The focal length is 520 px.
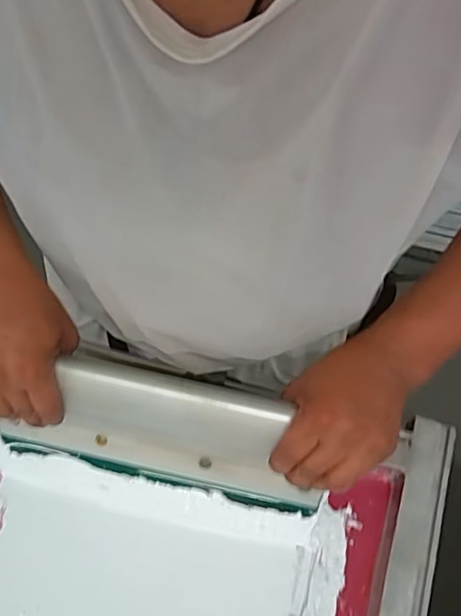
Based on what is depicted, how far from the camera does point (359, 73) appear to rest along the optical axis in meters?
0.209

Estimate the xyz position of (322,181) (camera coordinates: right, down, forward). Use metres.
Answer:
(0.039, -0.051, 0.254)

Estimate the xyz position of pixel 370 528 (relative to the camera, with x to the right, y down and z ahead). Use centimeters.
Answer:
(13.1, 20.8, 46.7)

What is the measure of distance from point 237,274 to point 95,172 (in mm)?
99

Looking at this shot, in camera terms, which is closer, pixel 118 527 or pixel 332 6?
pixel 332 6

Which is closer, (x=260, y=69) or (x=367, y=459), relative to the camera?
(x=260, y=69)

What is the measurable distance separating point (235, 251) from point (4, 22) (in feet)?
0.485

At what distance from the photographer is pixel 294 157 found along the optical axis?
0.803 ft

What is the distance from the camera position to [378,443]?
1.231 ft

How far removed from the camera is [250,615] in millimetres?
415

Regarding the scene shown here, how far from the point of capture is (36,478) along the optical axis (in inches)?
17.86

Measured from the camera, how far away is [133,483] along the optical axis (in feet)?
1.485

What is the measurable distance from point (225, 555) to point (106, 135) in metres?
0.355

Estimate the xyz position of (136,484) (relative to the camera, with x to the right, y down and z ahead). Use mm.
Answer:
(-87, 165, 453)

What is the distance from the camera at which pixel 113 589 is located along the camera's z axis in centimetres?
40.9

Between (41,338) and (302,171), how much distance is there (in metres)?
0.230

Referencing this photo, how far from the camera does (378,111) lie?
21.9 cm

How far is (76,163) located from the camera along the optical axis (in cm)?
27.9

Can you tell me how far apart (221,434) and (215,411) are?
0.023 m

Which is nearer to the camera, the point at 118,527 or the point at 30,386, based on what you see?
the point at 30,386

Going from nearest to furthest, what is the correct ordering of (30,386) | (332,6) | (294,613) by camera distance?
(332,6) < (30,386) < (294,613)

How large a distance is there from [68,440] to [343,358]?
0.253 meters

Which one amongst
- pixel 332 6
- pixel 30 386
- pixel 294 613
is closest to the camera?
pixel 332 6
